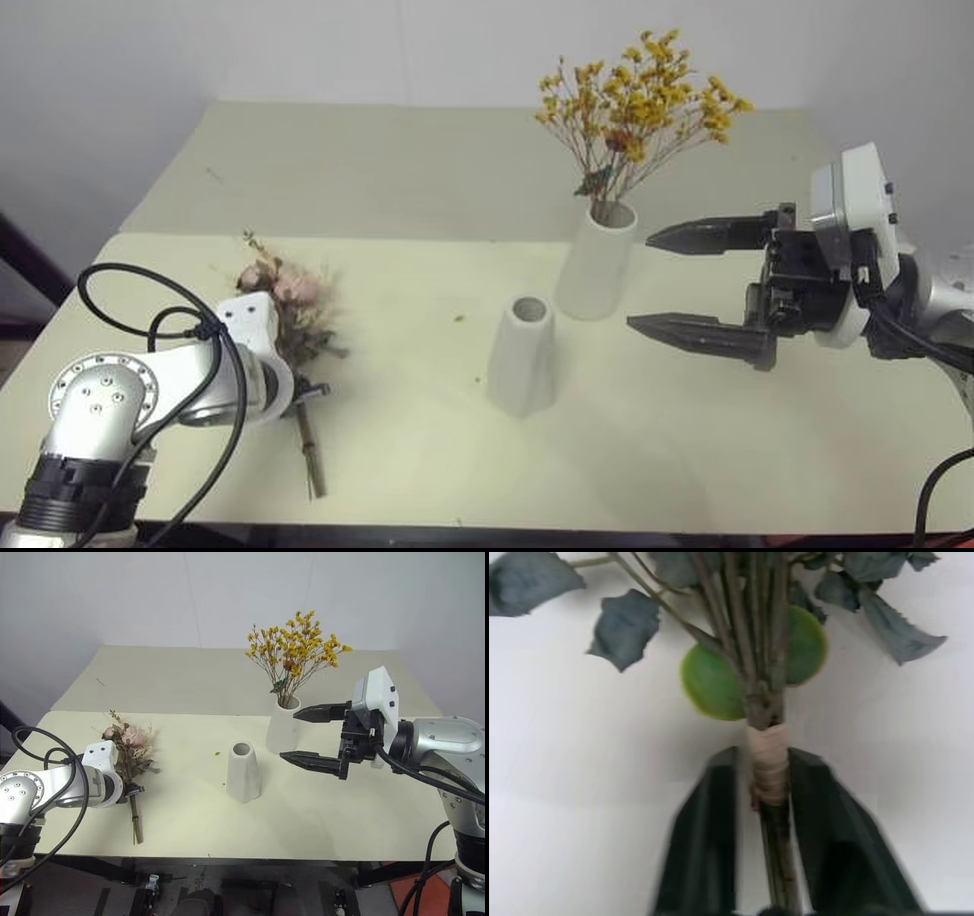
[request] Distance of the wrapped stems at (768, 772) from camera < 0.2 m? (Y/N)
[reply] Y.
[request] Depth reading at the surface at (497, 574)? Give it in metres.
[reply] 0.090 m.
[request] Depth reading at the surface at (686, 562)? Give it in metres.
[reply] 0.080 m.
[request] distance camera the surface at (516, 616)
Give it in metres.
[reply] 0.097 m.
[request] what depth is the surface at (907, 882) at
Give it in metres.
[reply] 0.064 m.
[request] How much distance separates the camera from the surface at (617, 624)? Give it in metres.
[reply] 0.097 m.
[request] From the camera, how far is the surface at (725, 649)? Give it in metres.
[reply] 0.088 m.
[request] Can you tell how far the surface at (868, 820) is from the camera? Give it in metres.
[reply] 0.073 m.
